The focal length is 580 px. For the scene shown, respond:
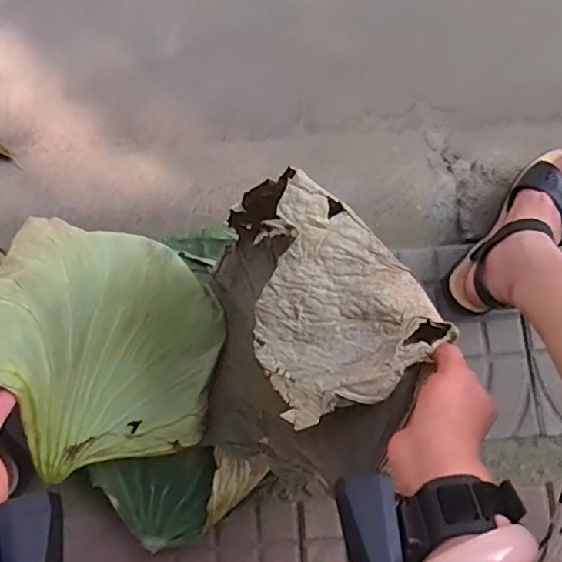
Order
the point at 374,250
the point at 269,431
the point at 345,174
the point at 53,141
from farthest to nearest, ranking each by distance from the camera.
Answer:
the point at 53,141 → the point at 345,174 → the point at 269,431 → the point at 374,250

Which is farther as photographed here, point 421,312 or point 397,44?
point 397,44

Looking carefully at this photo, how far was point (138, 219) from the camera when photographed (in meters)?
0.767

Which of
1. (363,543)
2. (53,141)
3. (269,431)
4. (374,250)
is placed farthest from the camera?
(53,141)

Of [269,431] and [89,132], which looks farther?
[89,132]

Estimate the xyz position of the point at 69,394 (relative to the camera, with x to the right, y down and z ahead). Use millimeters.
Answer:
(-193, 104, 527)

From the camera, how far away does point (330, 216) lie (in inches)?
16.12

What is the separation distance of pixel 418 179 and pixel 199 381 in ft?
1.326

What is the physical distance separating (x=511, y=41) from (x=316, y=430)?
76.2 cm

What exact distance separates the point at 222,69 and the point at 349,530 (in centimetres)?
72.3

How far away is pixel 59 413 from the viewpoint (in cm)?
51.7

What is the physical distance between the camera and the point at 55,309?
49.1 cm

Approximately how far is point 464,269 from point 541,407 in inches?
7.57

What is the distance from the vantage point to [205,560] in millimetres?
679

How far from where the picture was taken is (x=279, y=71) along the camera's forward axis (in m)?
0.891

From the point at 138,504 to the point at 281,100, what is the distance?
0.603 meters

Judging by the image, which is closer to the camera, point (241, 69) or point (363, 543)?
point (363, 543)

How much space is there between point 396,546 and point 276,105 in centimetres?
70.2

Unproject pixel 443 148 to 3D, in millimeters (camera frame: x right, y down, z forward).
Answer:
(235, -192, 835)

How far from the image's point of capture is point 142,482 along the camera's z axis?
654 millimetres

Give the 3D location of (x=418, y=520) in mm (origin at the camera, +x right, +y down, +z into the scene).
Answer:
(82, 143, 346)

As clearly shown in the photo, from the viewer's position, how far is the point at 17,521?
0.337 m

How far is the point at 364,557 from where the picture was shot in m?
0.333
